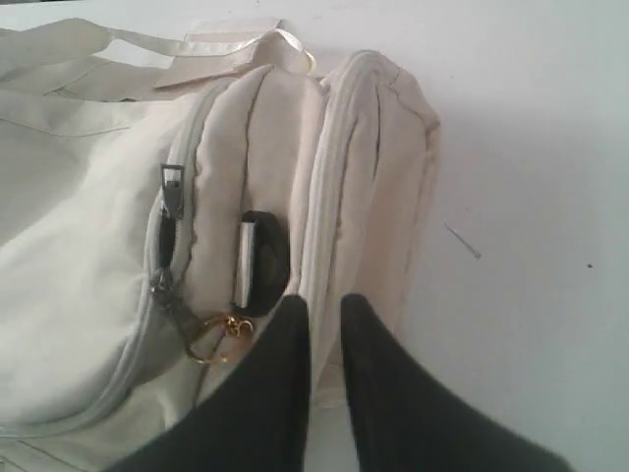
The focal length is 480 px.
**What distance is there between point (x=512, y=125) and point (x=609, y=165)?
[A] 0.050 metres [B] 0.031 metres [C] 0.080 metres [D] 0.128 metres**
[C]

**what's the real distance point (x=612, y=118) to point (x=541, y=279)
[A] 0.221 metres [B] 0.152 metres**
[B]

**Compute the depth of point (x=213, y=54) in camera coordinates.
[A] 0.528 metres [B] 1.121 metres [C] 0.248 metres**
[A]

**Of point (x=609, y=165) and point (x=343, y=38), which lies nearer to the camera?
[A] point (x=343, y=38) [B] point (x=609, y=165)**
[B]

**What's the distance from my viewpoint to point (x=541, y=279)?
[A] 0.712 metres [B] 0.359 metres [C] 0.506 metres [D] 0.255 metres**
[B]

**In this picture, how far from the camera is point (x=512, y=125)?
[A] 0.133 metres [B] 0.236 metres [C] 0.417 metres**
[C]

